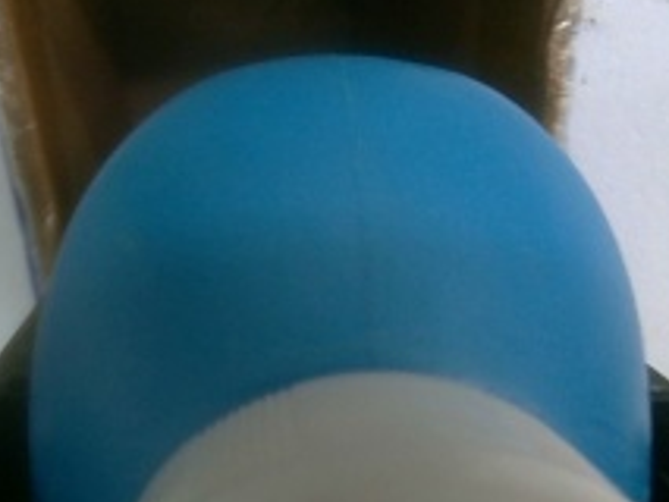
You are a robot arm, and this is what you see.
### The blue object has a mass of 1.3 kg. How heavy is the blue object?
The blue object has a mass of 1.3 kg.

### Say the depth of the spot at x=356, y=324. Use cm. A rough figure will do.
approximately 7 cm

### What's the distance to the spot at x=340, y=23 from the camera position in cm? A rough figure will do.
approximately 28 cm

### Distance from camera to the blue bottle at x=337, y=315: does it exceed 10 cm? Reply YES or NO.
NO

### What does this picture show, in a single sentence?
It shows a blurry close-up of a rounded blue object with a whitish rounded part at the bottom, in front of a dark brown recess.

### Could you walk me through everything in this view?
A smooth, rounded blue object with a faint seam down its middle fills most of the view, and a pale grey or white rounded part sits in front of it at the bottom. Behind it is a dark, brownish opening with lighter brown edges, and pale surfaces show at the sides. The picture is rather blurry and dim.

